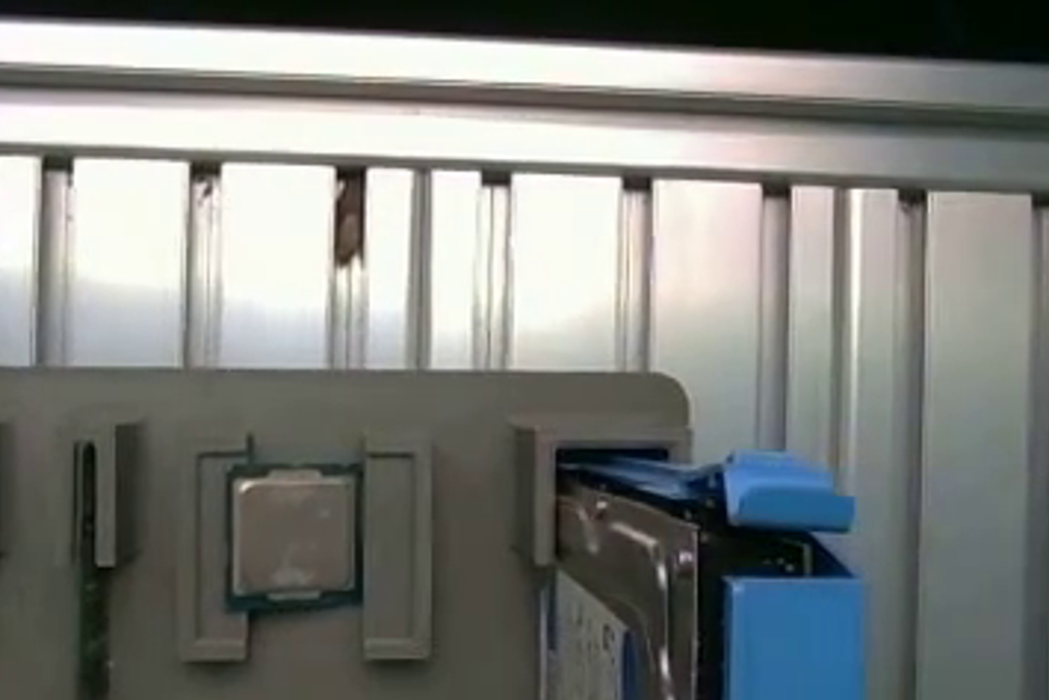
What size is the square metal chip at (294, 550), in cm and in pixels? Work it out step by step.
Physical size ≈ 3.5 cm
Edges: (294, 468), (294, 604)
Size in pixels = 604 − 468 = 136 px
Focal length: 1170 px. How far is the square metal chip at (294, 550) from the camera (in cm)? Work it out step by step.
Depth = focal length × physical size ÷ size in pixels = 1170 × 3.5 ÷ 136 = 30.1 cm
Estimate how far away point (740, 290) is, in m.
0.330
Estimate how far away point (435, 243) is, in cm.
32.5
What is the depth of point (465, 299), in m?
0.325
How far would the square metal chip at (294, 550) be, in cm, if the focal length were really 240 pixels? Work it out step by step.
Depth = focal length × physical size ÷ size in pixels = 240 × 3.5 ÷ 136 = 6.2 cm
